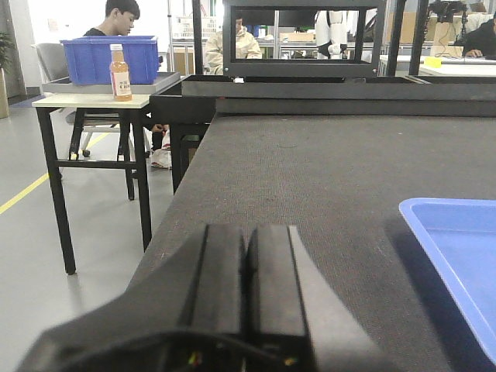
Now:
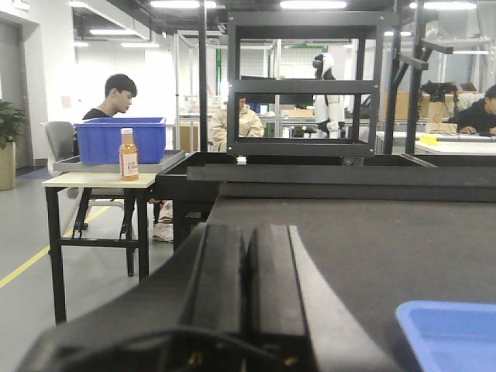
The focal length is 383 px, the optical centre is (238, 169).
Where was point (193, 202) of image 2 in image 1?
[190, 125]
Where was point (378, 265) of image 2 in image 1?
[380, 171]
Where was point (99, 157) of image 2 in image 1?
[90, 77]
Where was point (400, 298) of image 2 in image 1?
[401, 199]
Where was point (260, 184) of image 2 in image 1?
[259, 100]
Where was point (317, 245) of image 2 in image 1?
[317, 155]
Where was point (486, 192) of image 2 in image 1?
[492, 106]
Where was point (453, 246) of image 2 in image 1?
[456, 155]
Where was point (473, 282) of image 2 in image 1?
[476, 185]
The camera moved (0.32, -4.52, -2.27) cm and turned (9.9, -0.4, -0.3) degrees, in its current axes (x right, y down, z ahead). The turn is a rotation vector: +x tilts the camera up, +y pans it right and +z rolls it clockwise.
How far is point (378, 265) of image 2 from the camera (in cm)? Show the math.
Match in image 1: (380, 171)
Lens distortion: small
Without the rotation = (380, 171) rotated by (-9.9, 0.4, 0.3) degrees = (385, 239)
Disparity in y = 239 - 265 = -26 px
Pixels from centre = 239 - 169 = 70 px
Depth = (focal length * move down - pixels from centre * move ahead) / disparity = (383 * (-4.52) - 70 * (-2.27)) / (-26) = (-1731.16 - (-158.9)) / (-26) = -1572.26 / (-26) = 60.5 cm
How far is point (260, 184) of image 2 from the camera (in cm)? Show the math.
Match in image 1: (259, 100)
Lens distortion: small
Without the rotation = (259, 100) rotated by (-9.9, 0.4, 0.3) degrees = (262, 167)
Disparity in y = 167 - 184 = -17 px
Pixels from centre = 167 - 169 = -2 px
Depth = (focal length * move down - pixels from centre * move ahead) / disparity = (383 * (-4.52) - (-2) * (-2.27)) / (-17) = (-1731.16 - 4.54) / (-17) = -1735.7 / (-17) = 102.1 cm
